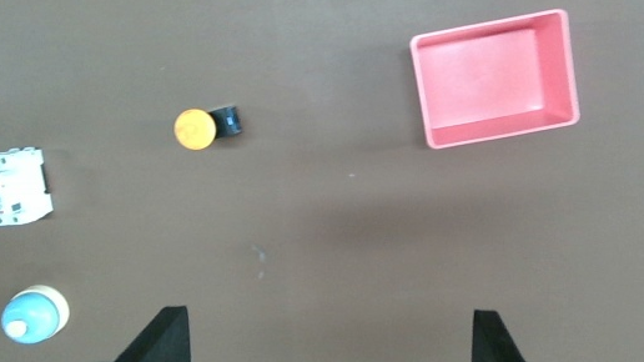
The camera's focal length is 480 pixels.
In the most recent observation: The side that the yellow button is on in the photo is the left.
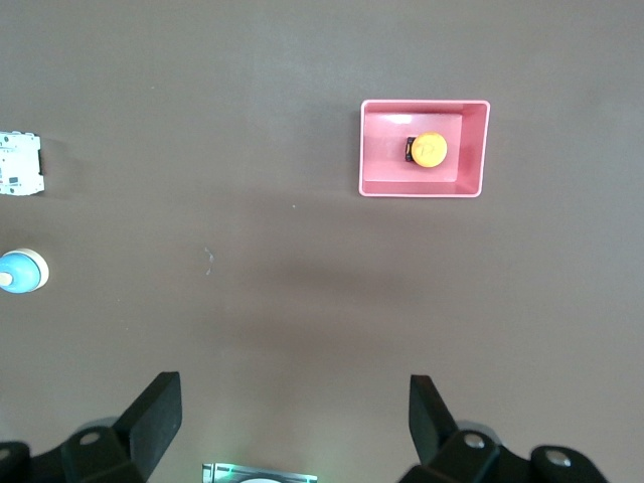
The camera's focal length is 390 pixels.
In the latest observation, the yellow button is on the right.
